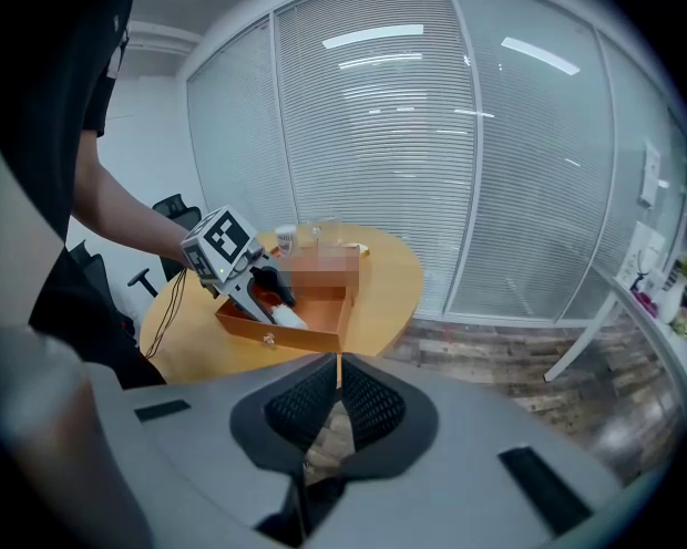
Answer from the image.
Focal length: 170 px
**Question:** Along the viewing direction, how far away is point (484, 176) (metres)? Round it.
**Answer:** The depth is 0.64 metres.

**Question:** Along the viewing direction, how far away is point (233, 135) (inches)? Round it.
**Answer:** About 36 inches.

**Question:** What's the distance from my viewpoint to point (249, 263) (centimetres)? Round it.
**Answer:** Roughly 25 centimetres.

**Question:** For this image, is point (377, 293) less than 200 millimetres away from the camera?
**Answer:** No

